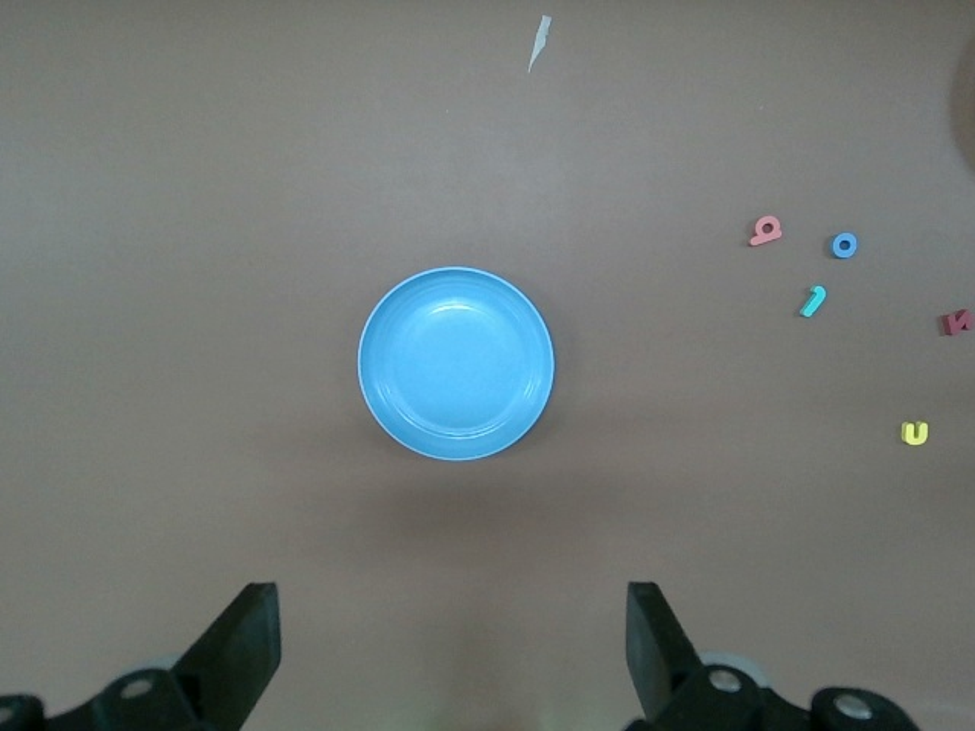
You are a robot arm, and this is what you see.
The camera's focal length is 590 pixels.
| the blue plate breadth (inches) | 7.8 |
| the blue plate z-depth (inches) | 24.1 |
